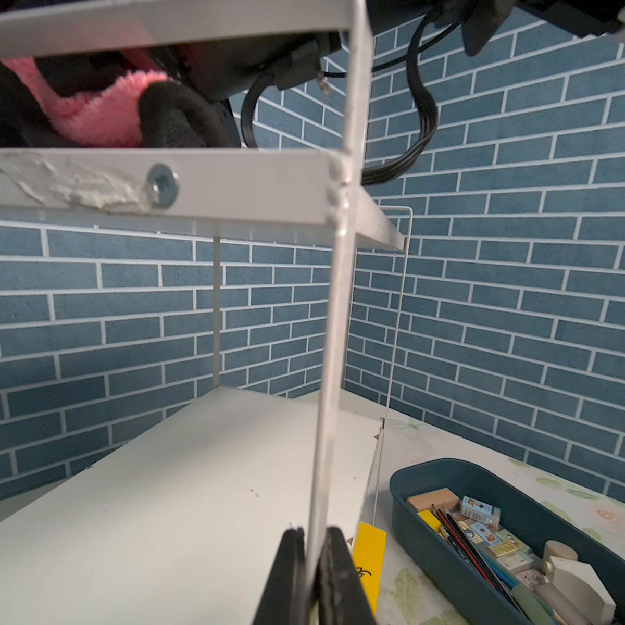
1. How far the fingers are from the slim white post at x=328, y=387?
5 centimeters
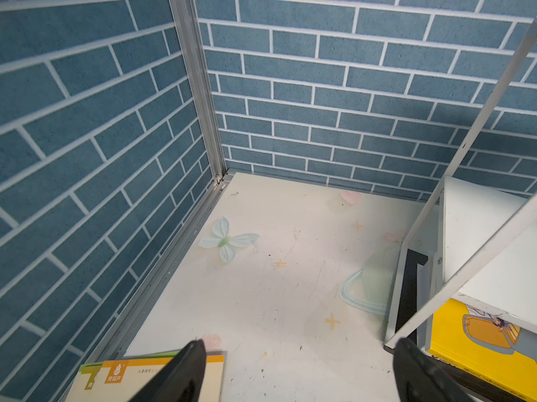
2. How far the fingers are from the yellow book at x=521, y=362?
32 centimeters
